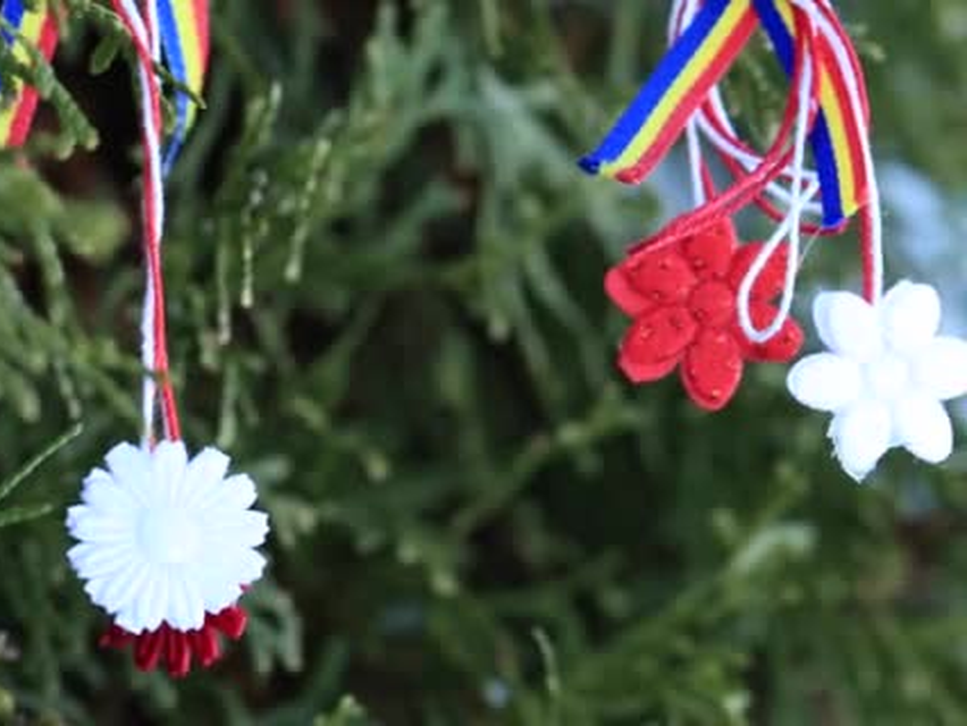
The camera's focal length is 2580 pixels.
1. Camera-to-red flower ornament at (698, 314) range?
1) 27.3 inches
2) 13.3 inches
2) 13.3 inches
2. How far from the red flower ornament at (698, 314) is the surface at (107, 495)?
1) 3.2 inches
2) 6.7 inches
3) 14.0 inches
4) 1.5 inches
1) 3.2 inches
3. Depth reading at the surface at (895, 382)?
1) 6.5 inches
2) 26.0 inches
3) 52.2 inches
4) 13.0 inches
4) 13.0 inches
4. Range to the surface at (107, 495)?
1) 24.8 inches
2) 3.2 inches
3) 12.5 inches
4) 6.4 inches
3) 12.5 inches
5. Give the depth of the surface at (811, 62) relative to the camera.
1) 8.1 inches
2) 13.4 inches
2) 13.4 inches
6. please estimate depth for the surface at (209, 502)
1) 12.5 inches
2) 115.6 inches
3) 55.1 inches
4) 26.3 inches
1) 12.5 inches
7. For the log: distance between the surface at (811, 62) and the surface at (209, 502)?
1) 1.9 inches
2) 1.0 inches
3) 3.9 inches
3) 3.9 inches
